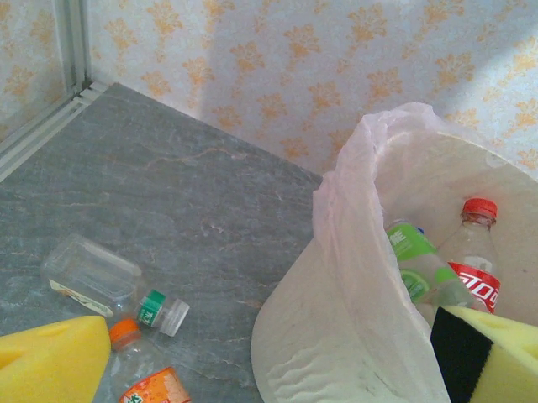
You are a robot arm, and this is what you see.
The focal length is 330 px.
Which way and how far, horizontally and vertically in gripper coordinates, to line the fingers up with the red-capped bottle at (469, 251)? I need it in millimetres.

193 right, 108 down

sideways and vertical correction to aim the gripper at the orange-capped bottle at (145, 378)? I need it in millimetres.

122 left, 226 down

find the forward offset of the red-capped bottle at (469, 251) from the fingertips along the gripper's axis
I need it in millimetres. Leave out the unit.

197

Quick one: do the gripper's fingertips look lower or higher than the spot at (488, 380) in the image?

higher

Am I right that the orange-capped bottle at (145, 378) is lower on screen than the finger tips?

yes

